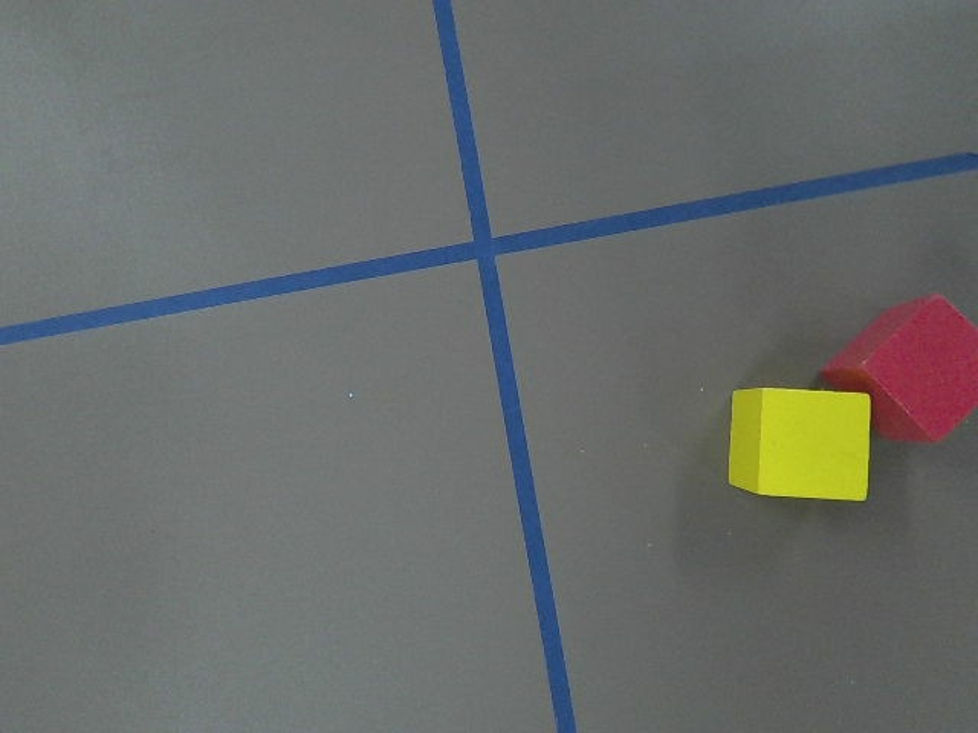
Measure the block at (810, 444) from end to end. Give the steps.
Real size ≈ 6.3 cm
Opposite edges: (731, 440), (869, 447)
Apparent size = sqrt((869 - 731)^2 + (447 - 440)^2) = 138 px
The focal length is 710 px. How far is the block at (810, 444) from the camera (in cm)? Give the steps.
Depth = focal length * real size / apparent size = 710 * 6.3 / 138 = 32.4 cm
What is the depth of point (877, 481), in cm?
37.1
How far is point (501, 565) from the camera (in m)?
0.380
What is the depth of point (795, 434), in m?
0.324
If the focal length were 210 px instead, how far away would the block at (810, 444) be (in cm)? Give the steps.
Depth = focal length * real size / apparent size = 210 * 6.3 / 138 = 9.6 cm
